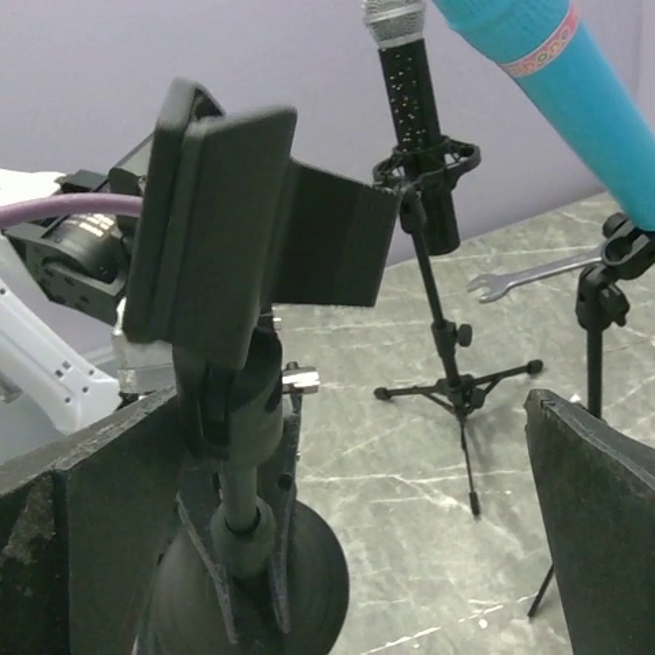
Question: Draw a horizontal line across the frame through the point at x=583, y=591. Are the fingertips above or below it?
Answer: Above

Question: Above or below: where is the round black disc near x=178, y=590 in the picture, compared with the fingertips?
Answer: Below

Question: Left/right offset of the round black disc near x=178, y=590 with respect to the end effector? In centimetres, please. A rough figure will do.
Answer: Left by 10 centimetres

